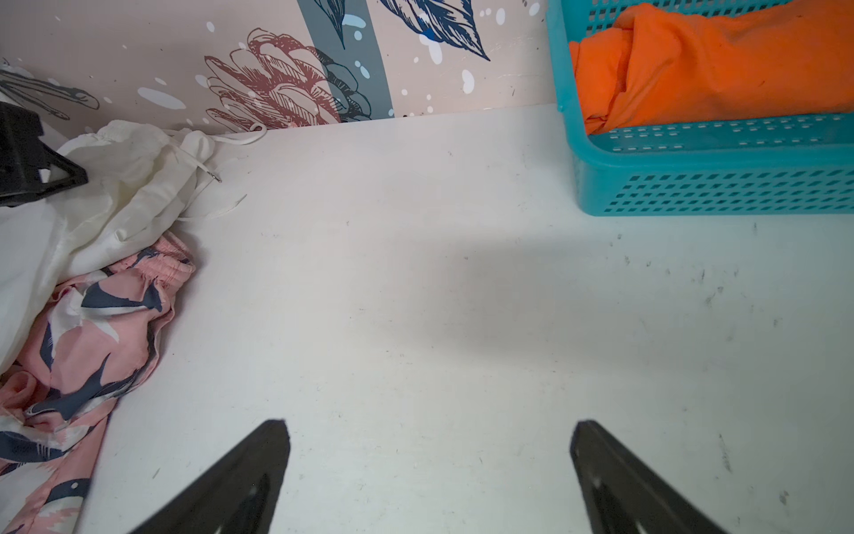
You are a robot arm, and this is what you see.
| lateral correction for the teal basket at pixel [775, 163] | right |
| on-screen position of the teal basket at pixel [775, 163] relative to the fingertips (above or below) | above |
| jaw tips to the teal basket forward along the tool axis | 5.8 inches |
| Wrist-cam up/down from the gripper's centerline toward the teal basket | up |
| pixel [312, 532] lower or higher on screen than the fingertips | lower |
